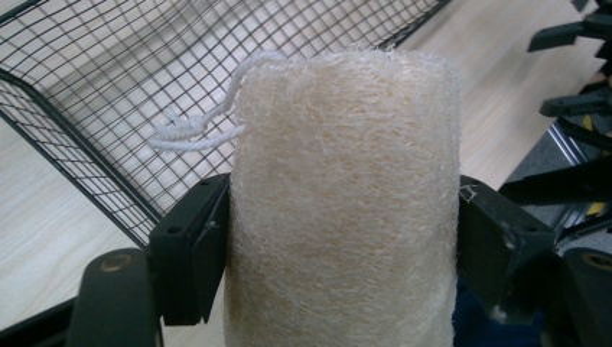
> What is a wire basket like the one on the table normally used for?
It is normally used for holding, storing or carrying items.
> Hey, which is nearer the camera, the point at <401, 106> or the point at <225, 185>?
The point at <401, 106> is the nearer one.
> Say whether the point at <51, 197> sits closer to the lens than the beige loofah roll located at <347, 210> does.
no
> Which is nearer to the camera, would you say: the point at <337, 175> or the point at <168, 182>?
The point at <337, 175> is in front.
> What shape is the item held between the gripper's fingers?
It is roughly a rounded, slightly flattened cylinder.
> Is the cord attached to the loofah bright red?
No, the cord is white.
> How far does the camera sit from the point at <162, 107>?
25.4 cm, roughly.
